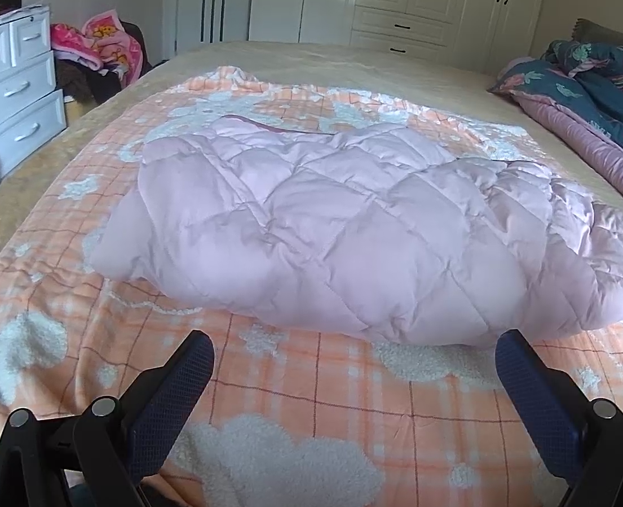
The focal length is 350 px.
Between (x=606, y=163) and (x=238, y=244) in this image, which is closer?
(x=238, y=244)

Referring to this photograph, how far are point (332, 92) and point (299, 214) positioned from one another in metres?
0.654

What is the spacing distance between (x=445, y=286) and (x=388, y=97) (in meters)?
0.718

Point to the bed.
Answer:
(3, 219)

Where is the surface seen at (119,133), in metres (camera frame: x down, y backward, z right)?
(-0.215, -0.549, -0.363)

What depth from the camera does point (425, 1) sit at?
6.796 feet

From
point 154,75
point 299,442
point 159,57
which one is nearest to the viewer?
point 299,442

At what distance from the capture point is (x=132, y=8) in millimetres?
2024

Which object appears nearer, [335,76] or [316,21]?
[335,76]

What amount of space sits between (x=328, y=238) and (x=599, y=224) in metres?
0.329

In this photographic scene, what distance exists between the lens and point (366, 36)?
2.315 m

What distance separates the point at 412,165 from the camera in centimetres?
32.6

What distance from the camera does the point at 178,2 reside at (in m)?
2.508

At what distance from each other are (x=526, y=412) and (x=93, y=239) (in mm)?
415

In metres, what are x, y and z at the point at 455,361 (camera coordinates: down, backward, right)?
(0.096, -0.275, 0.123)

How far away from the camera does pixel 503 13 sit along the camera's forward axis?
6.656 ft

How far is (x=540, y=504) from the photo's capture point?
6.97 inches

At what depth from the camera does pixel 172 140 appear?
0.283 m

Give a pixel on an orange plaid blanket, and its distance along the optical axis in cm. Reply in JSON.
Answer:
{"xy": [325, 410], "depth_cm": 23.8}
